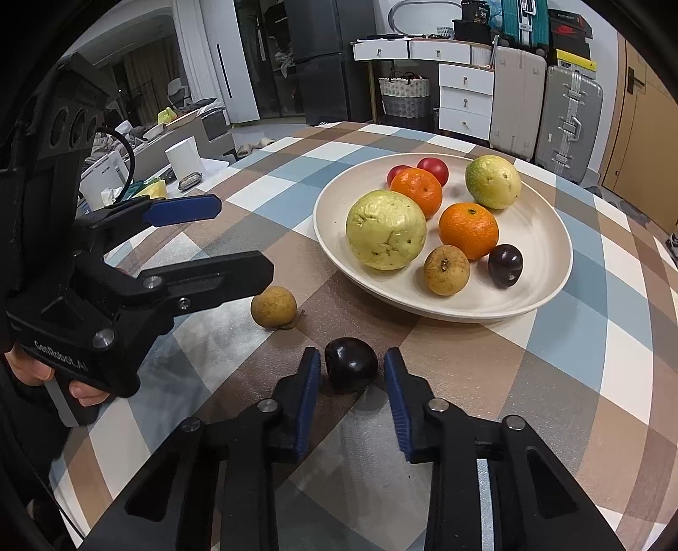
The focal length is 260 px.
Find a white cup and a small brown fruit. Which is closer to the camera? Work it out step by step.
White cup: at (184, 159), depth ≈ 57.4 cm
Small brown fruit: at (445, 266), depth ≈ 14.3 cm
Comparison: 14.3 < 57.4
Answer: small brown fruit
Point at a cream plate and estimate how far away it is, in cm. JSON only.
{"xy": [530, 224], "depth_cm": 19.5}
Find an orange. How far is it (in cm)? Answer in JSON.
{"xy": [467, 226], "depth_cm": 15.8}
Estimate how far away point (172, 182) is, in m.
0.668
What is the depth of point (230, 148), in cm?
157.1
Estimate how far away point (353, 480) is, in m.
0.104
